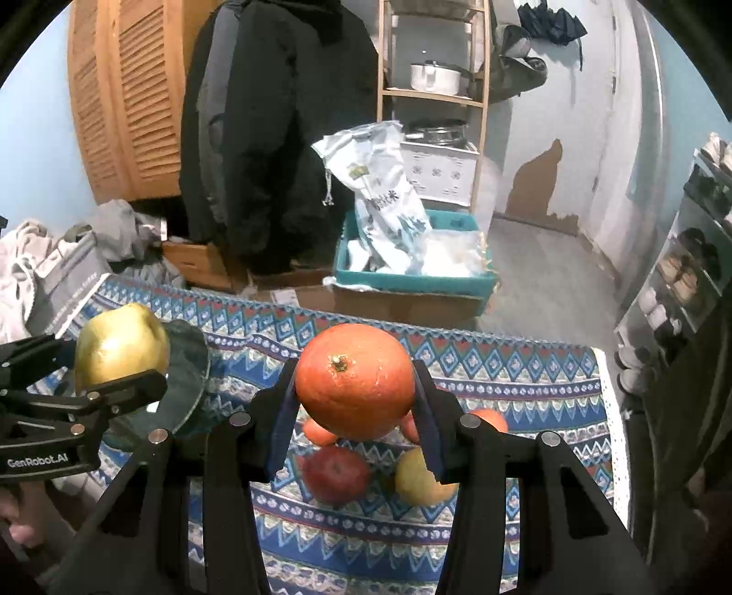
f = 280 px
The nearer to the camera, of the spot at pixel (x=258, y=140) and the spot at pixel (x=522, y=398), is the spot at pixel (x=522, y=398).
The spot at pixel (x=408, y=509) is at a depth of 25.7 cm.
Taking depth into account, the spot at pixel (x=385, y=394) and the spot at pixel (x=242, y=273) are 106.4 cm apart.
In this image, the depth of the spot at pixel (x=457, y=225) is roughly 75.3 cm.
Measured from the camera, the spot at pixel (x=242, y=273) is 104.7 cm away.
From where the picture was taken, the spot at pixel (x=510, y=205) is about 149.0 cm away.
